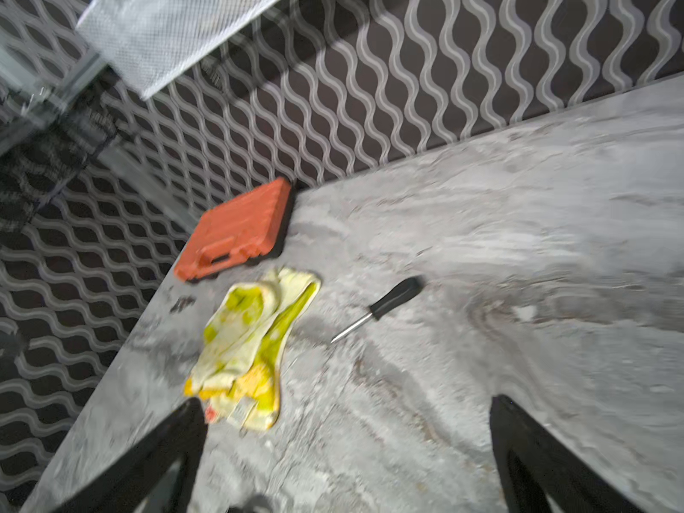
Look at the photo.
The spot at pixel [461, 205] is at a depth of 42.8 centimetres.
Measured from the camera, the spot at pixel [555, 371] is 26.5 centimetres away.
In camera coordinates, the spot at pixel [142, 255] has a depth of 81.6 centimetres.
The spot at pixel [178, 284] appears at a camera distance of 72.5 centimetres.
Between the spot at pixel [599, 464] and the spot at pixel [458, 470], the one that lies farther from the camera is the spot at pixel [458, 470].
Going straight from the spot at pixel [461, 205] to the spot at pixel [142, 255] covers 83.4 centimetres.
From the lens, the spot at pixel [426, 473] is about 27.0 centimetres away.
